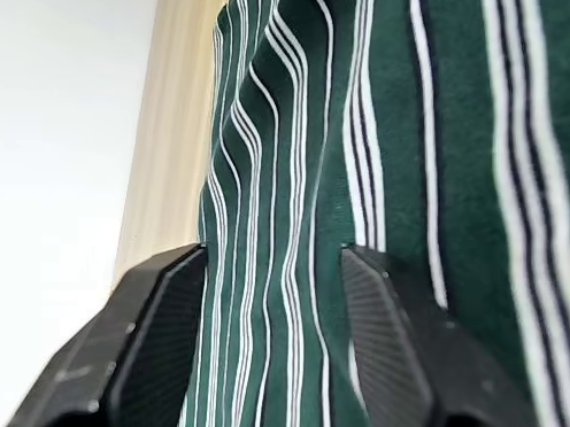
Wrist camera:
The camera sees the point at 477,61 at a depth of 84 millimeters.
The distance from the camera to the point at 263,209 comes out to 178 millimeters.
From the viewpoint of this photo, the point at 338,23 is 134 millimeters away.
